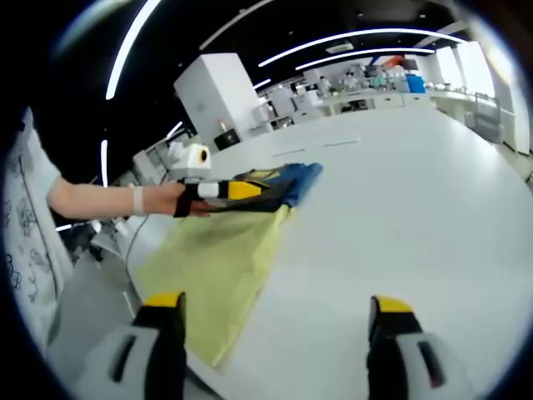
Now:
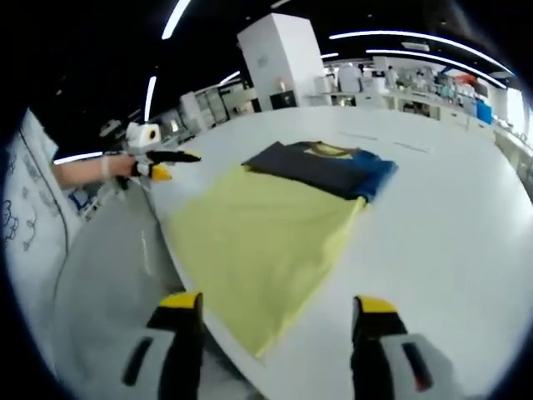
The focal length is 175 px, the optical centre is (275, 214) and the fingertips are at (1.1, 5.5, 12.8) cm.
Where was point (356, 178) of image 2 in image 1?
[281, 191]
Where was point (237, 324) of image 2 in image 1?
[195, 341]
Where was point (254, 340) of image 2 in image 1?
[210, 351]
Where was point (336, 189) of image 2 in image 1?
[263, 206]
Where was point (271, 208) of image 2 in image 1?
[212, 240]
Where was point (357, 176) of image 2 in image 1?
[283, 188]
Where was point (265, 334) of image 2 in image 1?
[218, 344]
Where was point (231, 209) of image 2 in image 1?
[182, 250]
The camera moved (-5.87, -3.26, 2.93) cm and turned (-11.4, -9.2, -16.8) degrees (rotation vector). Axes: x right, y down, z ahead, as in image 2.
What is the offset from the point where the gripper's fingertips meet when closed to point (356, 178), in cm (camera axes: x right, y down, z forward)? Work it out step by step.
In image 1: (281, 191)
Lens distortion: too large to triangulate
Estimated depth ≈ 28.6 cm
Right of the camera ≈ 14.5 cm
Down from the camera ≈ -6.5 cm
Offset = (right, down, depth) − fingertips = (14.5, -6.5, 28.6) − (1.1, 5.5, 12.8) = (13.4, -12.0, 15.8) cm
Between the fingers? no
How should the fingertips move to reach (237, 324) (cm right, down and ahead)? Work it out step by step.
In image 1: (195, 341)
Lens distortion: too large to triangulate
Estimated depth ≈ 15.8 cm
Right of the camera ≈ -4.0 cm
Down from the camera ≈ 11.7 cm
Offset = (right, down, depth) − fingertips = (-4.0, 11.7, 15.8) − (1.1, 5.5, 12.8) = (-5.1, 6.2, 3.0) cm
Between the fingers? no
